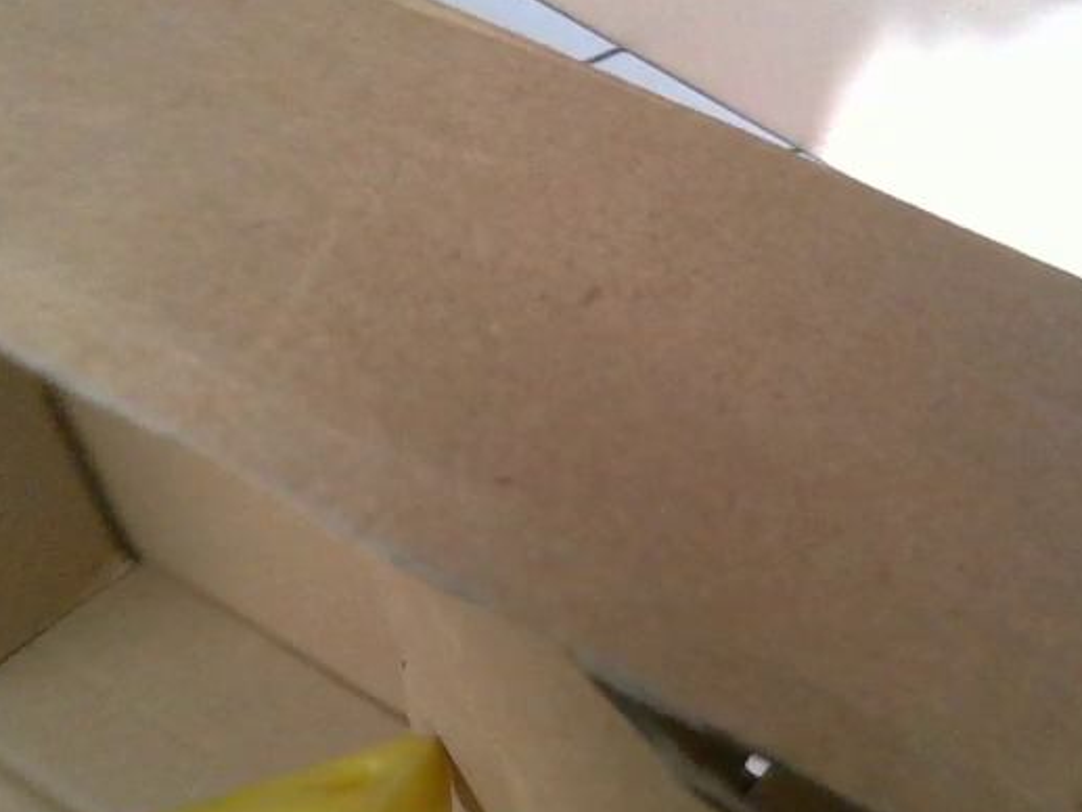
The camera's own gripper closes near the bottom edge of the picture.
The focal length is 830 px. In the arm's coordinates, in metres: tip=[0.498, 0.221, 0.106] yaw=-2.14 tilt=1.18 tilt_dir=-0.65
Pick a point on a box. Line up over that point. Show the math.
Box: at (388, 279)
Going straight down, the gripper lands at: (645, 776)
Offset right in the image ≈ -0.031 m
Offset up in the image ≈ 0.025 m
Image right, in the arm's axes = (cos(yaw), sin(yaw)) = (cos(-2.14), sin(-2.14)) = (-0.539, -0.842)
Image up, in the arm's axes = (-sin(yaw), cos(yaw)) = (0.842, -0.539)
Move = offset right * image right + offset up * image up = -0.031 * (-0.539, -0.842) + 0.025 * (0.842, -0.539) = (0.038, 0.013) m
Goal = tip + move = (0.498, 0.221) + (0.038, 0.013) = (0.536, 0.234) m
Distance to move = sqrt(0.038^2 + 0.013^2) = 0.040 m
Already lined up (within 0.02 m)? 0.040 >= 0.02, so no
